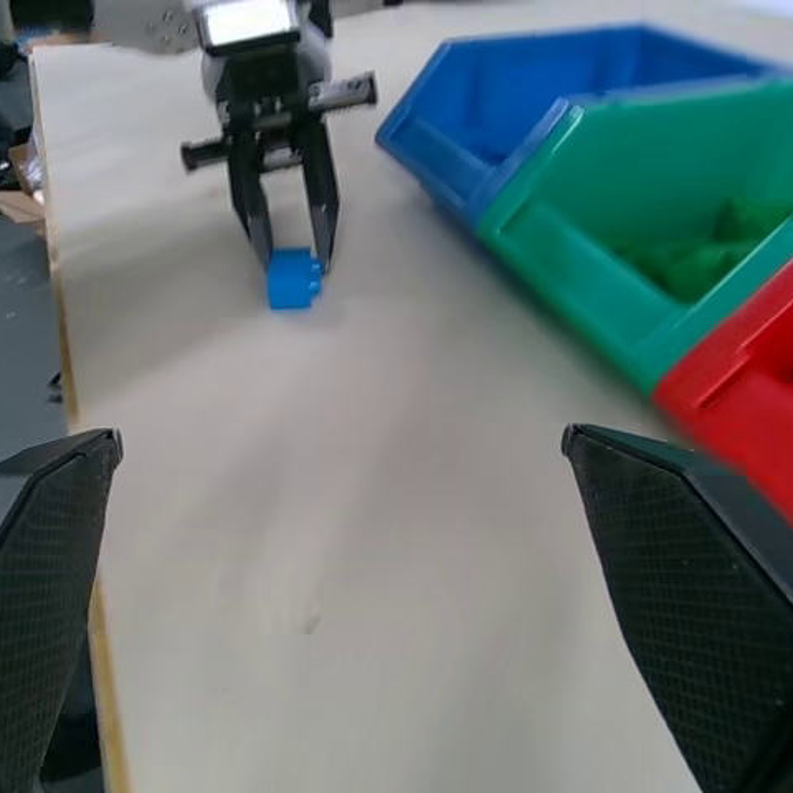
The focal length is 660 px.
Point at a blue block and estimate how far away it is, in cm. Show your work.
Location: (293, 276)
Edges: (266, 279), (321, 279)
Size in pixels = 321 - 266 = 55 px
Physical size ≈ 2.5 cm
Distance from the camera = focal length × physical size / size in pixels = 660 × 2.5 / 55 = 30.0 cm
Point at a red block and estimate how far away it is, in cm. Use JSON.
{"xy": [762, 392], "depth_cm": 19.1}
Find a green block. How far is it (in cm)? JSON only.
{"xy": [618, 263], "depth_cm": 23.6}
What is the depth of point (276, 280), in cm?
29.4
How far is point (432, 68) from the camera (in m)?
0.358
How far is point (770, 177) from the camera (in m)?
0.314
